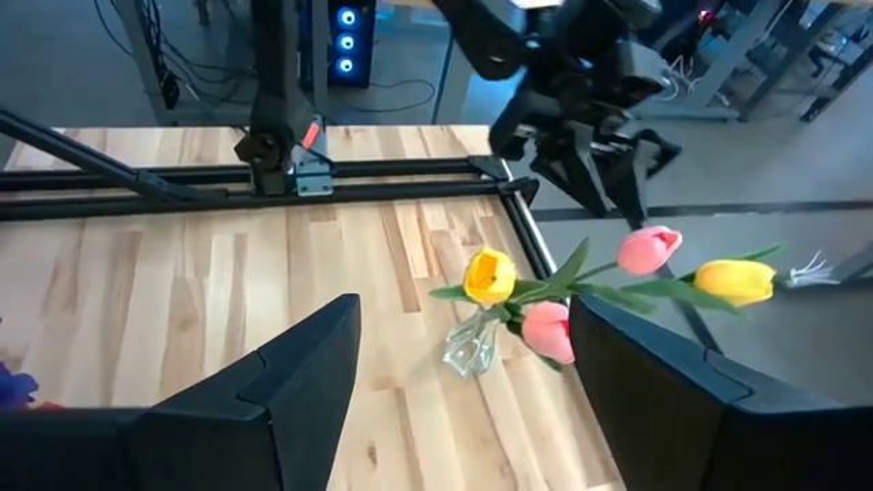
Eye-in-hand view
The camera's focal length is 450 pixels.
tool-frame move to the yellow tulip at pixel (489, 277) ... 24mm right, 63mm down, 157mm forward
